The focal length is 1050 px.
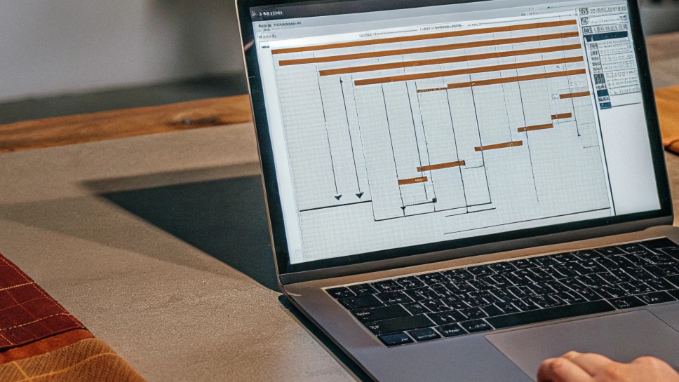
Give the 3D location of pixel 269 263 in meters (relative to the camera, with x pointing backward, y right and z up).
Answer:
(-0.98, -0.07, -0.07)

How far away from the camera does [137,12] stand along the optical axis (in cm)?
313

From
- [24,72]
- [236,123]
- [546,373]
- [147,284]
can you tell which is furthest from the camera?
[24,72]

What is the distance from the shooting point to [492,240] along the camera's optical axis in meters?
0.99

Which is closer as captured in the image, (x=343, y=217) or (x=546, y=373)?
(x=546, y=373)

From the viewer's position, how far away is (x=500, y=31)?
1.03m

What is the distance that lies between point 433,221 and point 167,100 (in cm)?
227

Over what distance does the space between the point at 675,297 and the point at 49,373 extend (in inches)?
20.8

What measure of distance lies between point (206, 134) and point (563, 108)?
48 centimetres

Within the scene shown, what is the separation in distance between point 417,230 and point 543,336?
161 millimetres

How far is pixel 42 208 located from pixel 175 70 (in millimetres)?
2227

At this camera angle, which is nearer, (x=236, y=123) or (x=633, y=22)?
(x=633, y=22)

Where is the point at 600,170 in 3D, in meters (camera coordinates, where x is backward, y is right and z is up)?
(-1.04, 0.25, 0.02)

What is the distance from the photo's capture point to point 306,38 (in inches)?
37.7

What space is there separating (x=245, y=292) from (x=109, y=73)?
235 cm

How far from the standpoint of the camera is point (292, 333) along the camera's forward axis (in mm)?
859

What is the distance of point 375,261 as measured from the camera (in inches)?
37.0

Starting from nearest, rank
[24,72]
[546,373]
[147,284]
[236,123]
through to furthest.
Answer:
[546,373], [147,284], [236,123], [24,72]

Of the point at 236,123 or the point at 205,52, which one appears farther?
the point at 205,52

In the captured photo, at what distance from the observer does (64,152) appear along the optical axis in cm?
123

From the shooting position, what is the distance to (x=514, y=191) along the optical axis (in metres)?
1.00

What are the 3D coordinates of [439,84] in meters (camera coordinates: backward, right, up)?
(-1.00, 0.09, 0.10)

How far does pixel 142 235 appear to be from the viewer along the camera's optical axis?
1.03m
